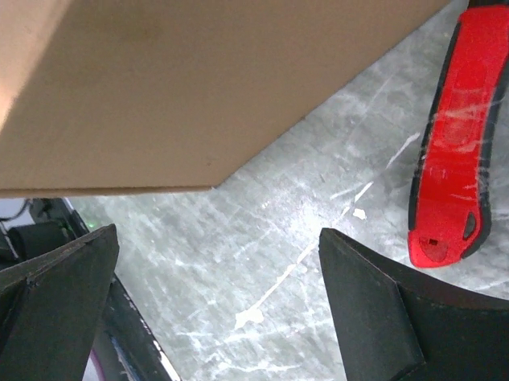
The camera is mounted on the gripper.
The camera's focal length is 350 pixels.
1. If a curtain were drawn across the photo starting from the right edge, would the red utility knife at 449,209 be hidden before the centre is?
yes
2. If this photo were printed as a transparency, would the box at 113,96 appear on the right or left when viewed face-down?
right
